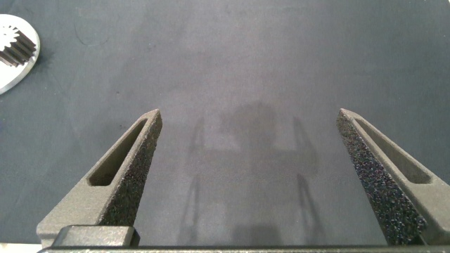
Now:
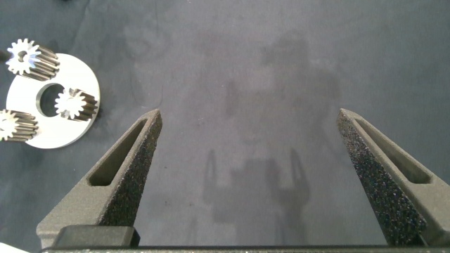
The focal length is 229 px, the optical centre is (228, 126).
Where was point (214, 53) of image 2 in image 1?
out of view
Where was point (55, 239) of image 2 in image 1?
on the gripper
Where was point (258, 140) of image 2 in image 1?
[213, 48]
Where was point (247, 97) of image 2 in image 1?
[196, 18]
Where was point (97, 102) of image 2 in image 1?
[36, 50]
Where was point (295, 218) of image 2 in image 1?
[269, 107]
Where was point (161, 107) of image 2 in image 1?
[109, 42]
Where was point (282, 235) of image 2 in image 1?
[259, 127]
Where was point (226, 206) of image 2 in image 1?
[192, 114]
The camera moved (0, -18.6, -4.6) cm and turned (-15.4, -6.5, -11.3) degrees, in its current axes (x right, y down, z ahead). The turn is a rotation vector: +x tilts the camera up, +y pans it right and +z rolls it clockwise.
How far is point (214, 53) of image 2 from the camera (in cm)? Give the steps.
In image 1: out of view, so can't triangulate
Depth by eye ≈ 31.6 cm
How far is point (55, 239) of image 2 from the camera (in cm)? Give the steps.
In image 1: it moves with the camera, so can't triangulate
Depth by eye ≈ 6.2 cm
